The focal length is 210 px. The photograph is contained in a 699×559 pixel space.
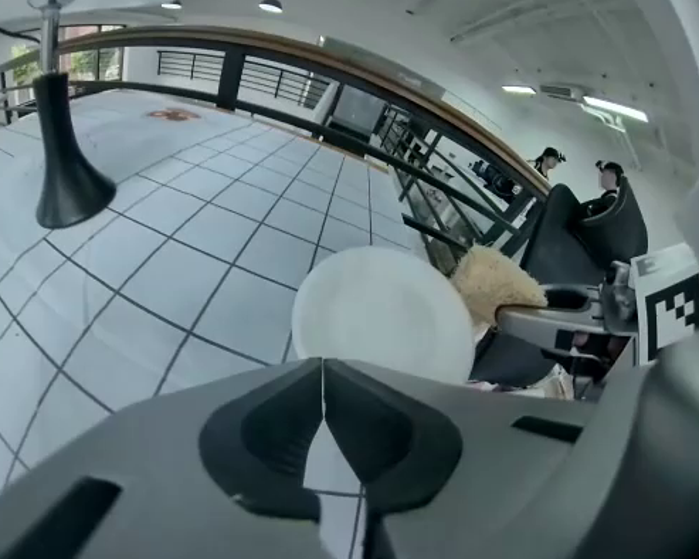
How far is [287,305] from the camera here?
16.6 cm

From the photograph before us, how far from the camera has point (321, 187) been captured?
12.49 inches

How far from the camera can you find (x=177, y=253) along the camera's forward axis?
0.144 meters

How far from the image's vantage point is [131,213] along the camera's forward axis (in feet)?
0.453

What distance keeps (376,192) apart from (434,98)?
41.4 centimetres

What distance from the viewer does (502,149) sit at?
1.862 ft

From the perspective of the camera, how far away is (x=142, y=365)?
0.091 m

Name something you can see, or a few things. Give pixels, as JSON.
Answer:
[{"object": "plate", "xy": [386, 315]}]

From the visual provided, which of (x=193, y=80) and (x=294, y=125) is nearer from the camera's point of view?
(x=294, y=125)

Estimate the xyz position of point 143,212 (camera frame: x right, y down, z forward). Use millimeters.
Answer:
(-202, -62, 146)

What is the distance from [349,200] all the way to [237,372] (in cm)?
29.0

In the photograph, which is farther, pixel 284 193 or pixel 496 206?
pixel 496 206

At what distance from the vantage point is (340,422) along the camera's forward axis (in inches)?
3.91

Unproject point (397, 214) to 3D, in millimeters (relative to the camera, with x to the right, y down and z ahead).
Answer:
(88, -114, 370)

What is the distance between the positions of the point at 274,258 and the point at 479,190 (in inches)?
54.35

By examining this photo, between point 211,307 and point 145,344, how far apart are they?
0.052m

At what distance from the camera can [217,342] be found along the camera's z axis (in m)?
0.124

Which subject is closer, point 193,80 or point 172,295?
point 172,295
